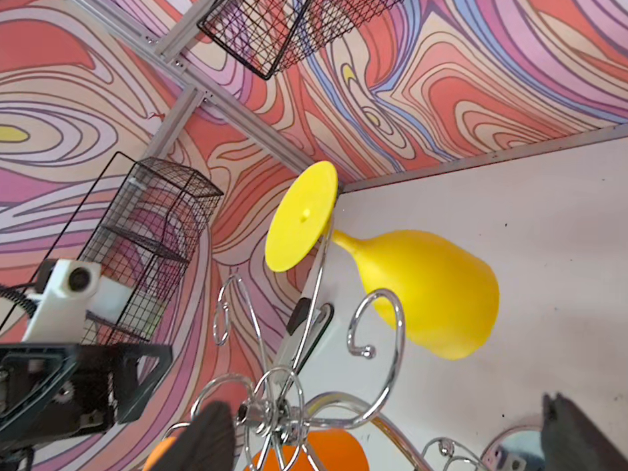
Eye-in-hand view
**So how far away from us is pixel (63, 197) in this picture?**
~80.2 cm.

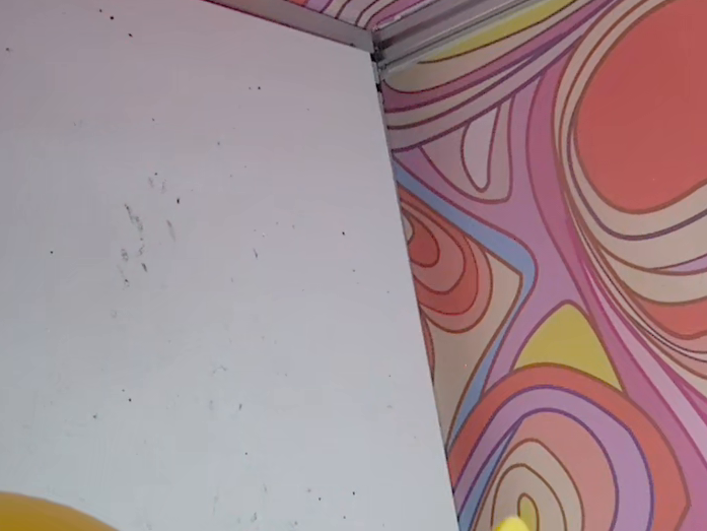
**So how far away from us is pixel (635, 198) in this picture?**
~61.4 cm.

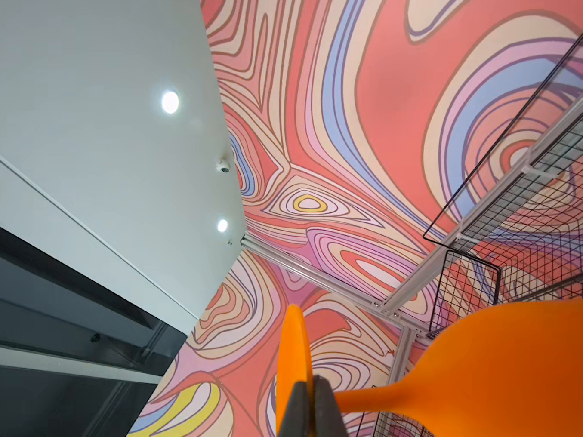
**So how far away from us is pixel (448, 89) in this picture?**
~34.5 cm.

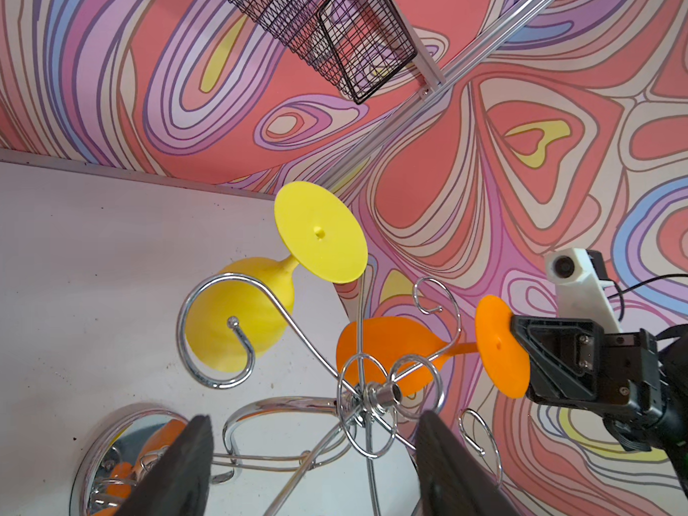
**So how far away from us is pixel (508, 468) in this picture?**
~75.0 cm.

